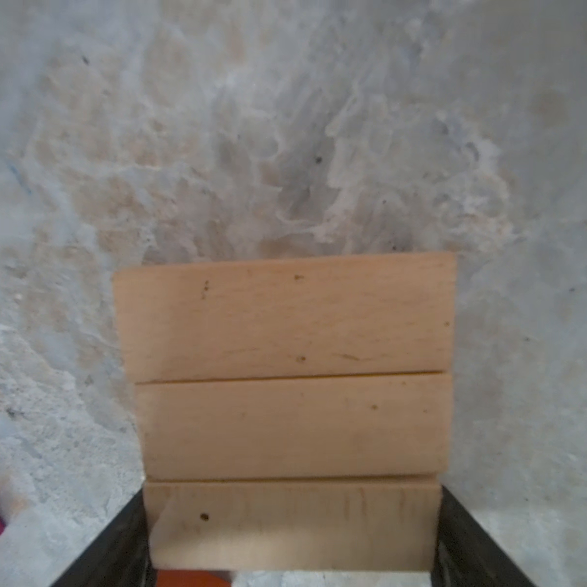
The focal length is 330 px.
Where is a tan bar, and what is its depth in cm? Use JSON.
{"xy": [293, 530], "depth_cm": 8.1}
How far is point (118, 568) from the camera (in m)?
0.070
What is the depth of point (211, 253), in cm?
8.5
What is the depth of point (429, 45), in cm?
7.5
